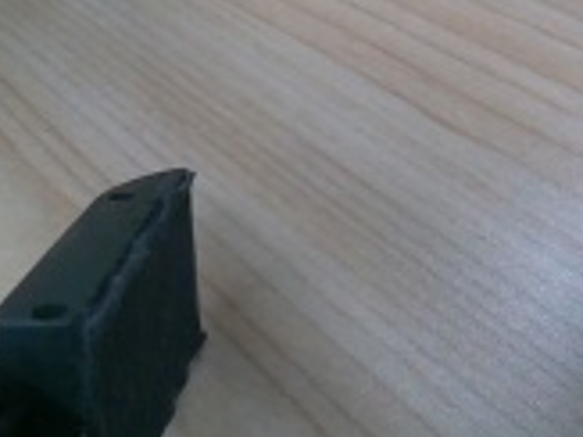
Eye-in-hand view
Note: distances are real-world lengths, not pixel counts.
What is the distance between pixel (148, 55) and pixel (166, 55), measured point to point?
0.3 cm.
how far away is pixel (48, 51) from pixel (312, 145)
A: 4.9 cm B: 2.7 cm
A
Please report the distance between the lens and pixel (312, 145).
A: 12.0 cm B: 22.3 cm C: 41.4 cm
A
